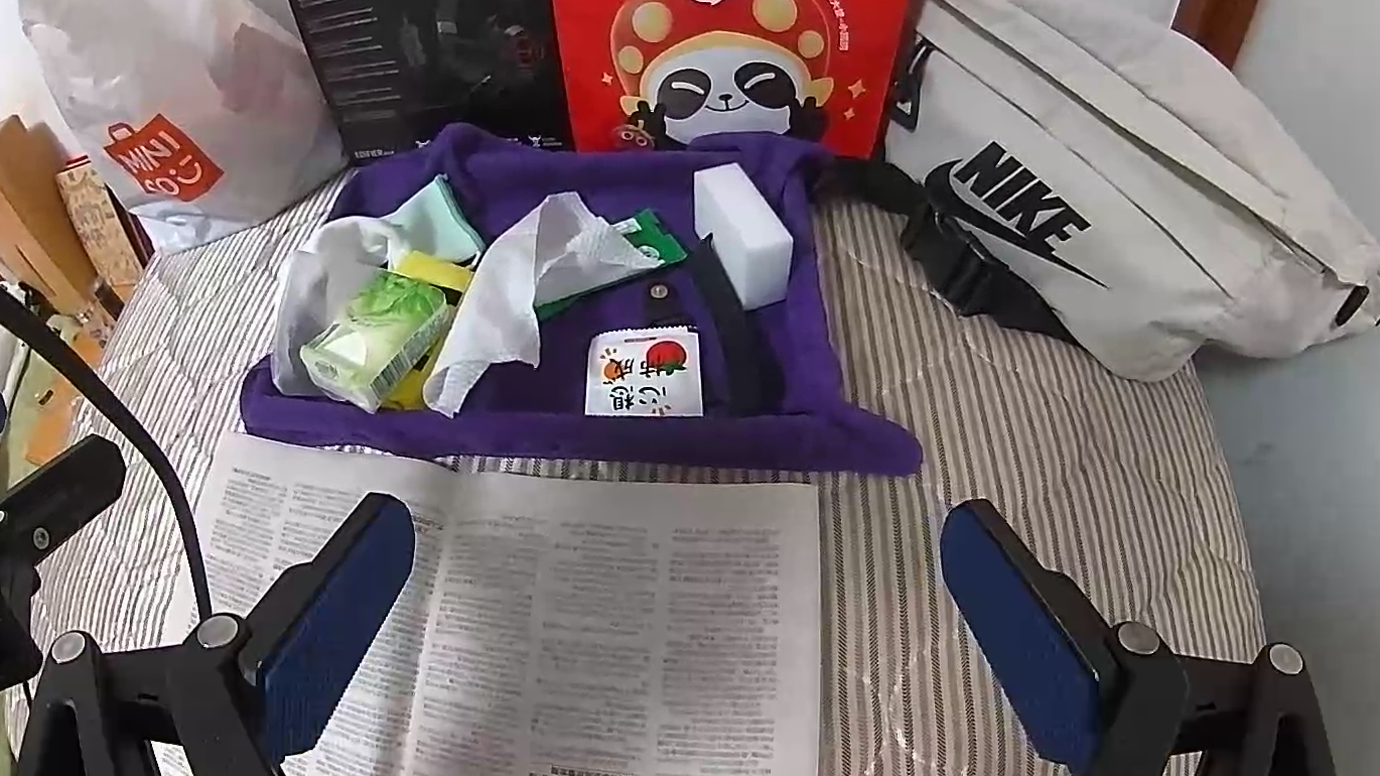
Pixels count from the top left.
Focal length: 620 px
Q1. Tell me if the white sponge would slide into a 0.02 metres opening without touching the sides.
A1. No.

Q2. Please, the length of the white sponge? No need to be exact.
A2. About 0.09 metres.

Q3. What distance is the black strap seen at x=970, y=280 from the camera at? No need to be exact.
A3. About 0.37 metres.

Q4. What depth would a depth sensor at the camera report for the purple towel seen at x=836, y=439? No need to be exact.
A4. About 0.30 metres.

